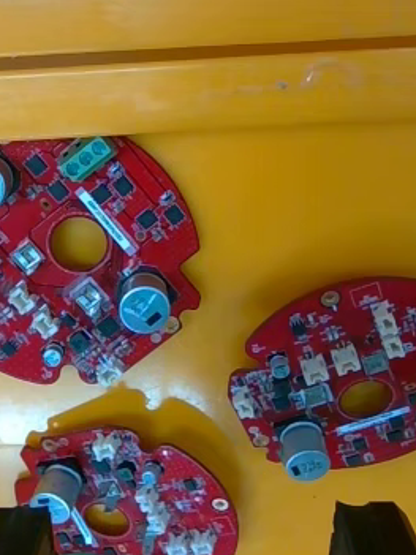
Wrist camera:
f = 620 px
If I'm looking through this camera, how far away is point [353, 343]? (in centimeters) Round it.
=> Approximately 22 cm
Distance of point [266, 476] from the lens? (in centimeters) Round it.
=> Approximately 26 cm
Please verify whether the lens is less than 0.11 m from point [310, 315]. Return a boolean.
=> False
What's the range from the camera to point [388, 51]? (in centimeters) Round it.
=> Approximately 12 cm
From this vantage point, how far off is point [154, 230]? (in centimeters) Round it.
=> Approximately 21 cm
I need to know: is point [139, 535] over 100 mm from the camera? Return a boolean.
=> True
